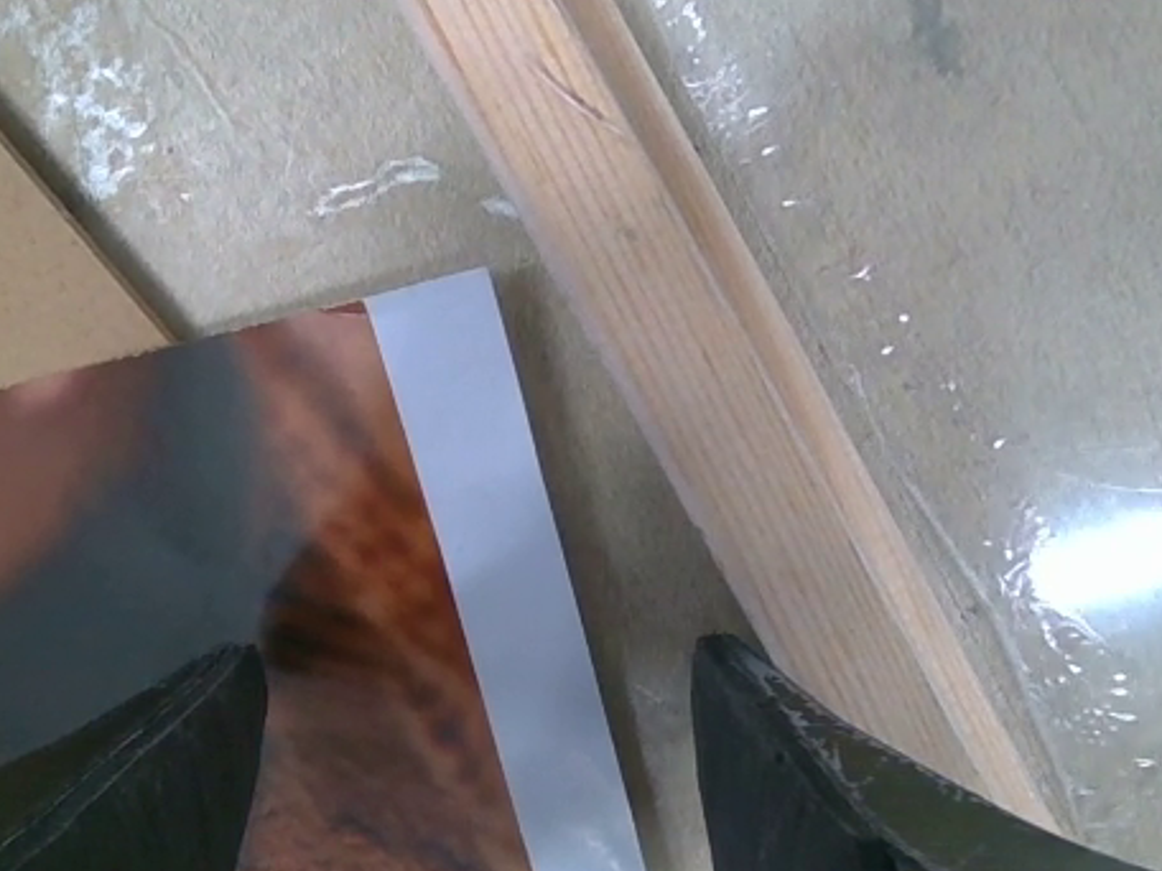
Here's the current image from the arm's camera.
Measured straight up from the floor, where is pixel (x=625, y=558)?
0.0cm
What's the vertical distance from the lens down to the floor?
14.0cm
